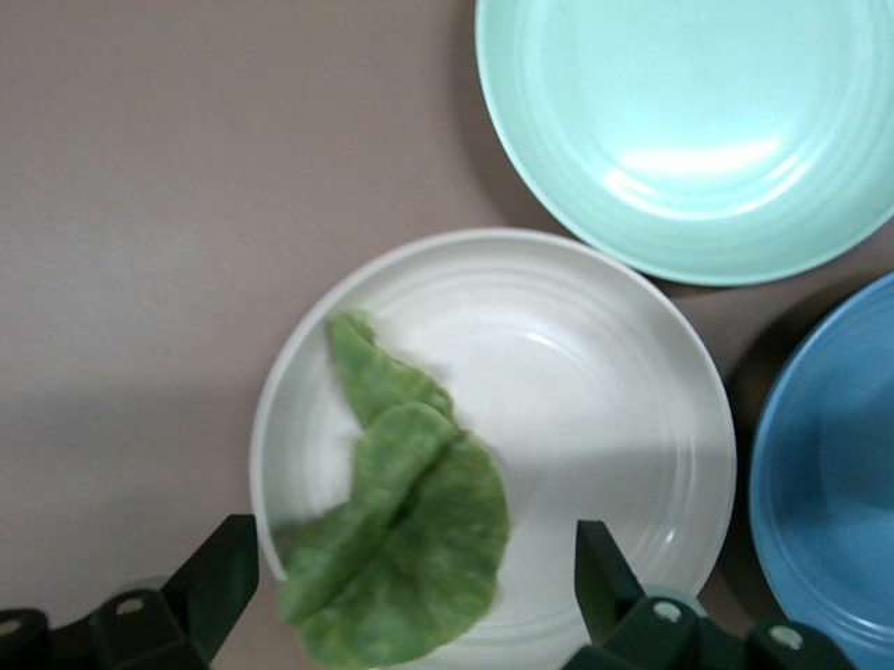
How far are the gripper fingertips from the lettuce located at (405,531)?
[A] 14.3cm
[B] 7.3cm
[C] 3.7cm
B

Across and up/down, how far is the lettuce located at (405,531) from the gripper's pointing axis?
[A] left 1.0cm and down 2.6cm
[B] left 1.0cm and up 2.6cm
A

